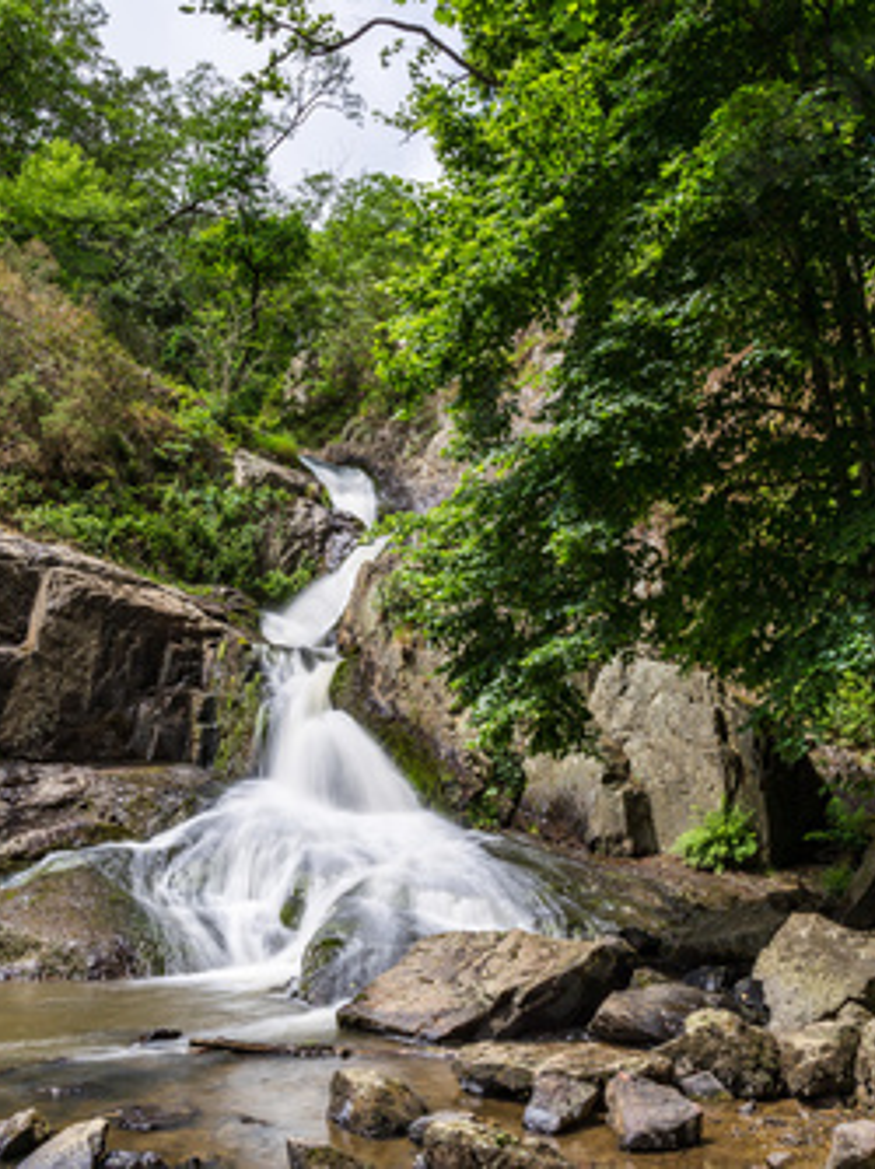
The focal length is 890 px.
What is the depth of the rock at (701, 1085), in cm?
468.0
